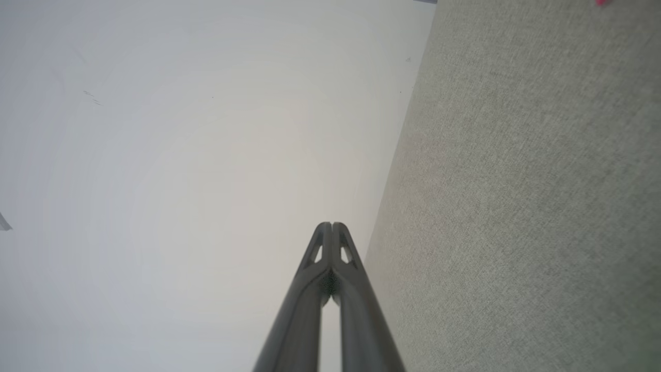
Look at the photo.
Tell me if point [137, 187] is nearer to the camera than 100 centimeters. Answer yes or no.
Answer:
Yes.
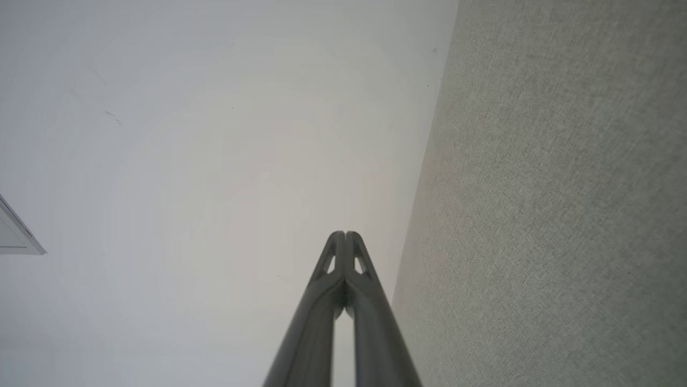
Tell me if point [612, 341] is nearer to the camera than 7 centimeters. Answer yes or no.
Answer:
No.
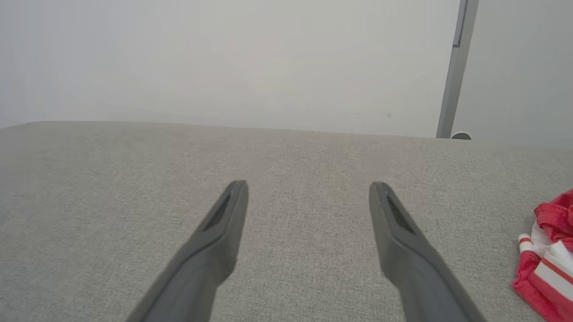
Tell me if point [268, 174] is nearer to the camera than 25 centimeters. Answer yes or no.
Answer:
No.
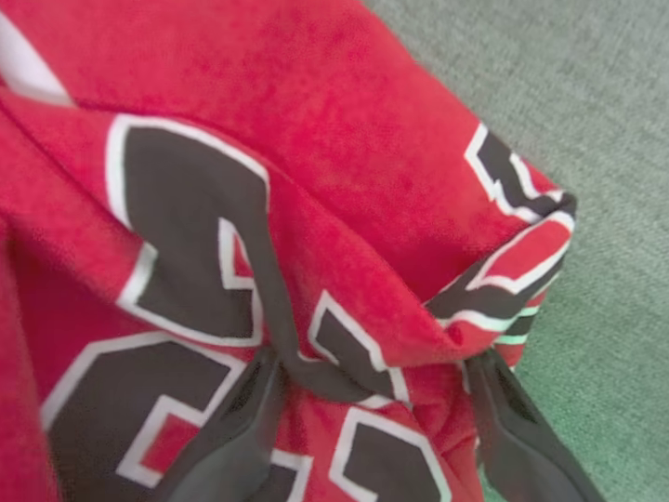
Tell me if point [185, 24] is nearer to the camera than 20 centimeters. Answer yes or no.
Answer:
Yes.
